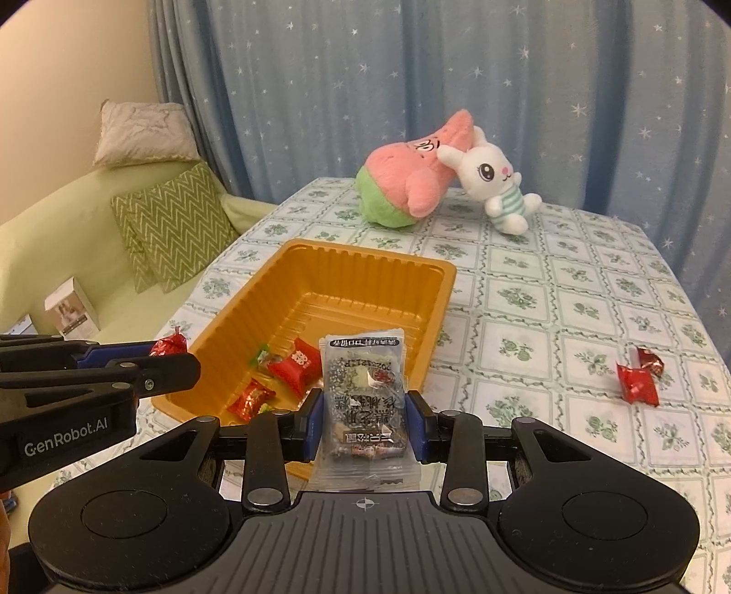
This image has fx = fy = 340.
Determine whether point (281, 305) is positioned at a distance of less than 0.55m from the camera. Yep.
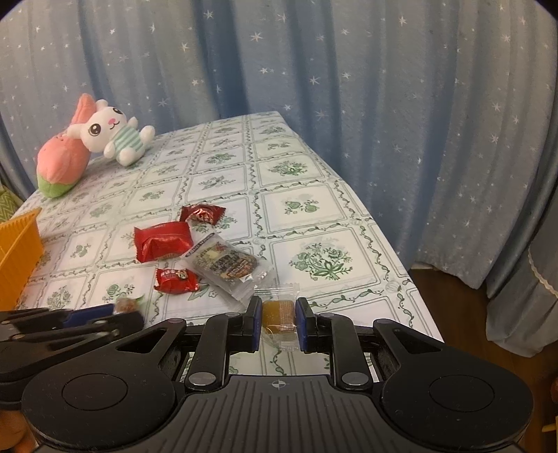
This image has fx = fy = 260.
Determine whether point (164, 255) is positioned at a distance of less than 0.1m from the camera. Nope.
